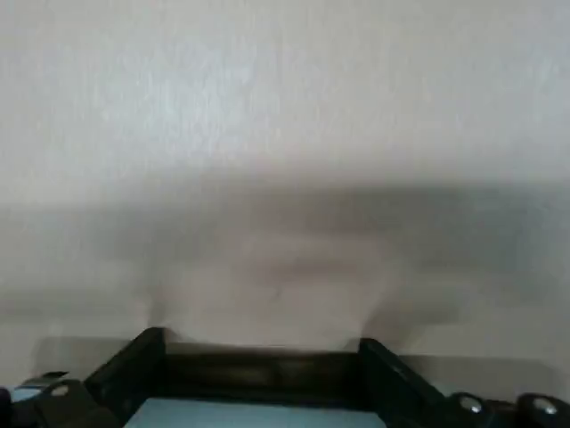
The point at (342, 174) has a depth from the camera of 12.2 centimetres.
The point at (118, 386) sits 10.4 centimetres from the camera.
The image puts the point at (445, 380) at a depth of 12.9 centimetres.
